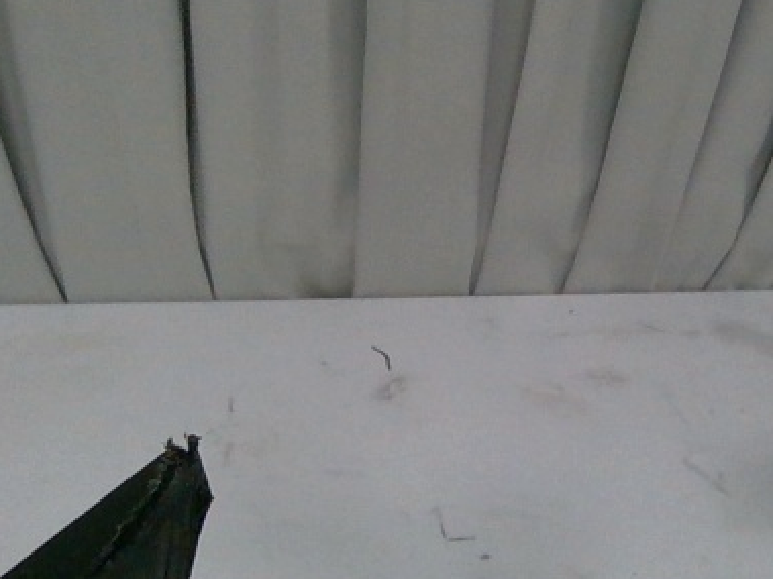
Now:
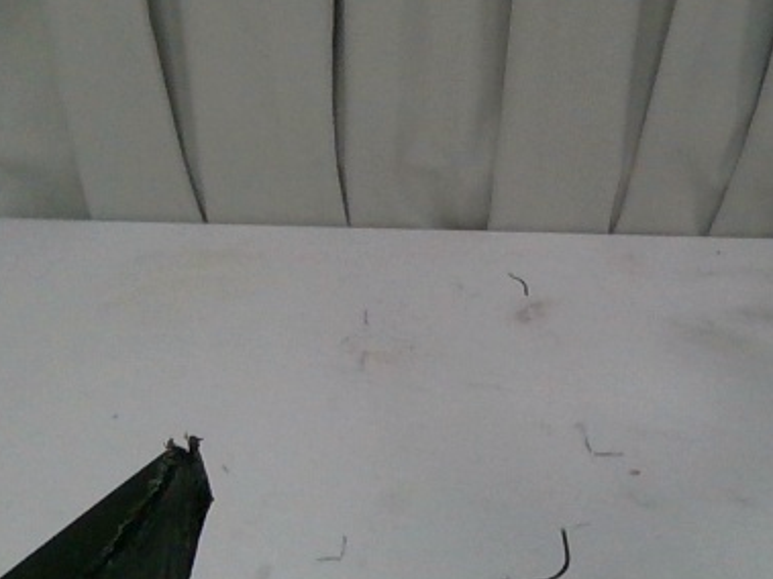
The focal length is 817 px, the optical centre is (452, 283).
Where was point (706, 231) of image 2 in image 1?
[560, 288]
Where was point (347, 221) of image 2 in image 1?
[212, 294]
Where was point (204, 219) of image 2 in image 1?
[64, 298]
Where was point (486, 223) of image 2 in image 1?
[350, 289]
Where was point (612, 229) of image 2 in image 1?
[472, 290]
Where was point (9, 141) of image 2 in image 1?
out of view
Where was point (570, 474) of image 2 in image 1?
[425, 563]
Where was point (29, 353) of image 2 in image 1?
out of view
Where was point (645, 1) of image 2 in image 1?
[490, 88]
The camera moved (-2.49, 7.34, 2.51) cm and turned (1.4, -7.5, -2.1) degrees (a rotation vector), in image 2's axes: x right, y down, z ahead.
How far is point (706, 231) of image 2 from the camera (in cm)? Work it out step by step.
Same point in image 1: (560, 288)
Lens distortion: small
With the camera's turn undone = (560, 288) rotated by (-1.4, 7.5, 2.1) degrees = (671, 314)
Parallax in y = 314 − 231 = 83 px
Pixels from centre = 314 − 283 = 31 px
Depth = (focal length × move down − pixels from centre × move ahead) / parallax = (817 × 7.34 − 31 × 2.51) / 83 = (5996.78 − 77.81) / 83 = 5918.97 / 83 = 71.3 cm
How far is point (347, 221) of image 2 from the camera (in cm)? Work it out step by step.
Same point in image 1: (212, 294)
Lens distortion: small
With the camera's turn undone = (212, 294) rotated by (-1.4, 7.5, 2.1) degrees = (324, 307)
Parallax in y = 307 − 221 = 86 px
Pixels from centre = 307 − 283 = 24 px
Depth = (focal length × move down − pixels from centre × move ahead) / parallax = (817 × 7.34 − 24 × 2.51) / 86 = (5996.78 − 60.24) / 86 = 5936.54 / 86 = 69.0 cm
